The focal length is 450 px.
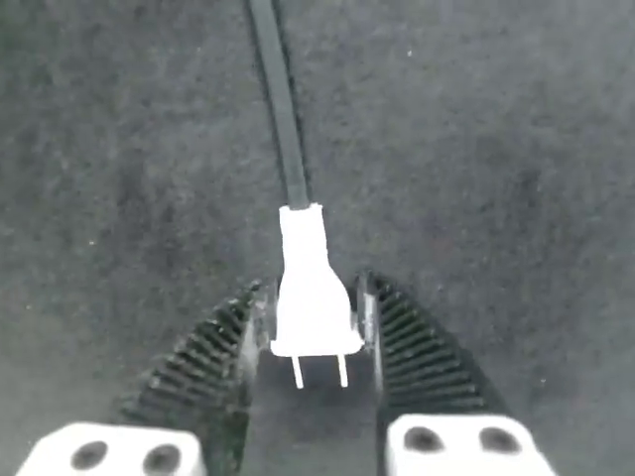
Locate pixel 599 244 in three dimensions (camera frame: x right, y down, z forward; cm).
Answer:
(7.4, 0.3, 11.7)

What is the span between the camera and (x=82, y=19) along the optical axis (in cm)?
8.8

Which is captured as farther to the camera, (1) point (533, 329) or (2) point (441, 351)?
(1) point (533, 329)

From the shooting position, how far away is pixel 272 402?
0.137m

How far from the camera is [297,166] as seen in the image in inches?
4.07

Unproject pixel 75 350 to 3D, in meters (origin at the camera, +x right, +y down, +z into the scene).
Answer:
(-0.065, 0.033, 0.125)

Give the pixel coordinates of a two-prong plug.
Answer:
[311, 308]

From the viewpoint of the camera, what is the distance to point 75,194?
0.104m

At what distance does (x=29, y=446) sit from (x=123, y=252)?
0.082 metres

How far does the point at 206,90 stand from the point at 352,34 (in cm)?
3.2

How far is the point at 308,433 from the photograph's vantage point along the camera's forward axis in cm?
14.5

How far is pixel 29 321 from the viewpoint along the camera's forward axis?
4.71 inches

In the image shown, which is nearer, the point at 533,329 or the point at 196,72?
the point at 196,72

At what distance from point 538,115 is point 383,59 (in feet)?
0.123

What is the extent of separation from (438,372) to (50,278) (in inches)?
3.77

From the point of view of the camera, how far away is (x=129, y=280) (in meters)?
0.115

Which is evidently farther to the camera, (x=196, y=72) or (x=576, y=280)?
(x=576, y=280)

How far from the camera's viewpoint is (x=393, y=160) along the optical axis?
0.104 meters
